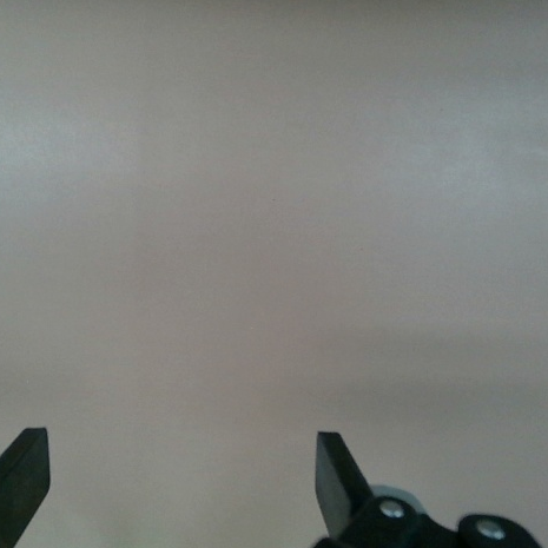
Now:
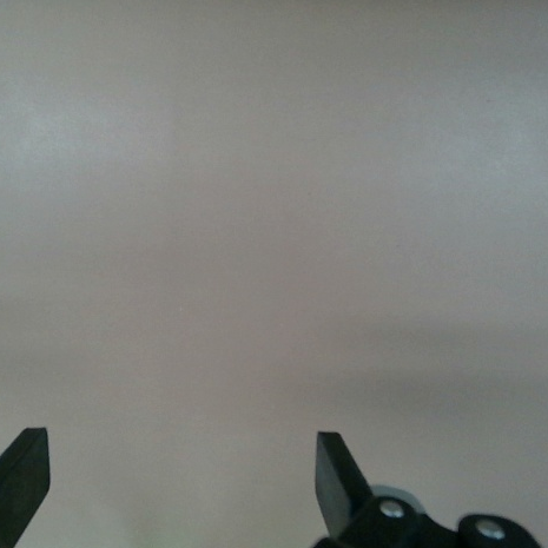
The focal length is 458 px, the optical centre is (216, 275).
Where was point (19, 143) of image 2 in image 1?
out of view
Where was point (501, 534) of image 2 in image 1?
on the gripper
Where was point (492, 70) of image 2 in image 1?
[443, 81]
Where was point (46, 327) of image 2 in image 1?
[18, 335]
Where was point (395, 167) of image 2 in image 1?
[356, 174]
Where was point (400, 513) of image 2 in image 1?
on the gripper
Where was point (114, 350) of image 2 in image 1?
[87, 357]
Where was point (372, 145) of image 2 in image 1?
[334, 153]
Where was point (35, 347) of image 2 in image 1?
[8, 356]
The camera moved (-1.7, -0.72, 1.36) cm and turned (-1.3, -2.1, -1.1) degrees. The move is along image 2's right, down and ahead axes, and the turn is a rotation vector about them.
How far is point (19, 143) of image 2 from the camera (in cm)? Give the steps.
Match in image 1: out of view, so can't triangulate
Depth by eye ≈ 58.0 cm
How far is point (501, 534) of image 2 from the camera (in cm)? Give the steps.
Match in image 1: it moves with the camera, so can't triangulate
Depth by eye ≈ 9.2 cm
